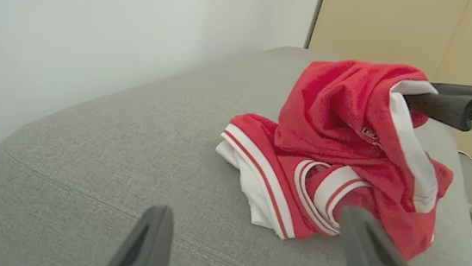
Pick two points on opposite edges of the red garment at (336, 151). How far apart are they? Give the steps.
True size ≈ 14.2 cm
Edges: (323, 233), (352, 62)
Apparent size = √((352 − 323)² + (233 − 62)²) = 173 px
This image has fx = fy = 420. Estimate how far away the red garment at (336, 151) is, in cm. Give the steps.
Distance = focal length × true size / apparent size = 420 × 14.2 / 173 = 34.5 cm
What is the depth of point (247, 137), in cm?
40.8
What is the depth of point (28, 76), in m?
0.54
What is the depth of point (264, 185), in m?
0.37
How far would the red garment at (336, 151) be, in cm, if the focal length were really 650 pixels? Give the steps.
Distance = focal length × true size / apparent size = 650 × 14.2 / 173 = 53.4 cm
